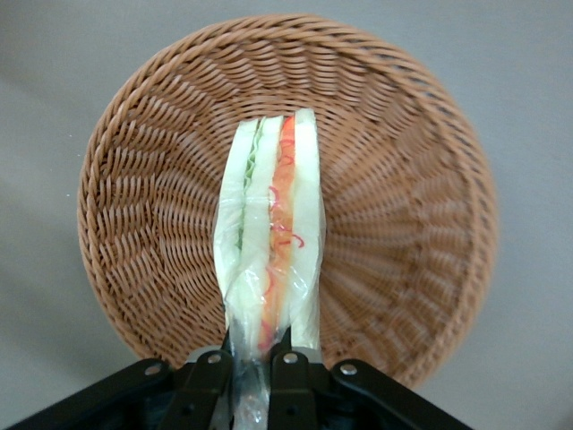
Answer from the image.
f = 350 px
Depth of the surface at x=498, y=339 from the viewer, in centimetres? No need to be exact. Close to 30 cm.
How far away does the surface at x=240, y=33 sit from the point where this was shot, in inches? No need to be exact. It's about 8 in away.
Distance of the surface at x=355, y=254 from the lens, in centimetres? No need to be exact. It's roughly 28 cm from the lens.
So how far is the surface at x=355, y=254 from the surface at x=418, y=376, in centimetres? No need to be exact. 10 cm
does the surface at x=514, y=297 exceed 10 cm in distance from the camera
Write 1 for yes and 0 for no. 1
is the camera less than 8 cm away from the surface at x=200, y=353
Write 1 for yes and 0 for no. 0
